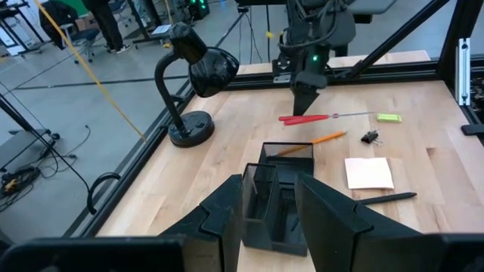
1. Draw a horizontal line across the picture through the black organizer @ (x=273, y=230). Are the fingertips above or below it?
above
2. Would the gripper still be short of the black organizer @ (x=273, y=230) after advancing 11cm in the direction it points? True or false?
true
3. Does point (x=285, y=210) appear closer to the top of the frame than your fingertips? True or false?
false
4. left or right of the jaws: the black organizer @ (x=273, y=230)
right
